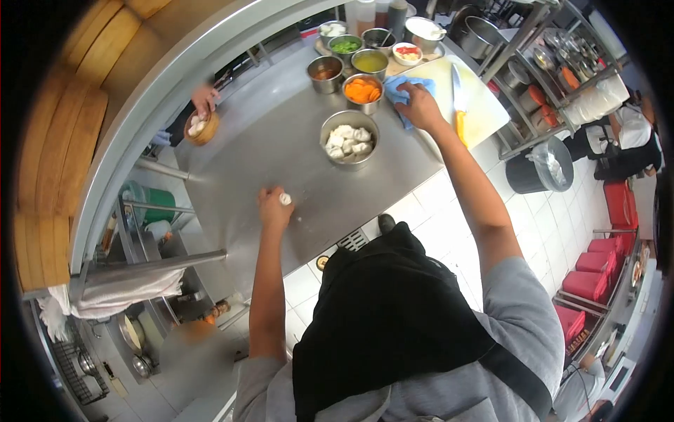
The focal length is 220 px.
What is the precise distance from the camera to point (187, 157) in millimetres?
639

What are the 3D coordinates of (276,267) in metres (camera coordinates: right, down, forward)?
(-0.149, 0.105, 0.475)

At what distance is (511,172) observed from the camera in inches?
50.63

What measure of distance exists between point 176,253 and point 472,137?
1.646 meters

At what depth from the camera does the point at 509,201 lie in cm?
128.9

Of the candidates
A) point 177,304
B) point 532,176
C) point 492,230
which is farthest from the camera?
point 532,176

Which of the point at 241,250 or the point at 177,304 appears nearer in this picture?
the point at 241,250

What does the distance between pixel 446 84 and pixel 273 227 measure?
2.333 ft

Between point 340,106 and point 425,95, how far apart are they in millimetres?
355

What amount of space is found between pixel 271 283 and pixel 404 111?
477mm

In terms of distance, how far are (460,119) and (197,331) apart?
5.226ft

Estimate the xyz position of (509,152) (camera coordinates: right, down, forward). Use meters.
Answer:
(1.222, -0.507, 1.153)

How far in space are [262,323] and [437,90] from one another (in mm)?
809

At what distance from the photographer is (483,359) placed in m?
0.147

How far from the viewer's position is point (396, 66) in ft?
1.950

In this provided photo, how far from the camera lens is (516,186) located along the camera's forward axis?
128.1 cm

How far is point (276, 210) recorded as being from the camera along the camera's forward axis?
524mm

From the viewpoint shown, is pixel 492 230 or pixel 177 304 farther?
pixel 177 304

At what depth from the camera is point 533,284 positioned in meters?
0.192

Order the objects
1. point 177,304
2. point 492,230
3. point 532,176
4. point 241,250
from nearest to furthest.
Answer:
1. point 492,230
2. point 241,250
3. point 177,304
4. point 532,176

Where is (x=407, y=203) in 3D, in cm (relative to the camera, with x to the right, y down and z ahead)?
(43.9, -12.4, 137.7)

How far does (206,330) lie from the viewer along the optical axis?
3.057 ft

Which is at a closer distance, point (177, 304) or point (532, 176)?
point (177, 304)
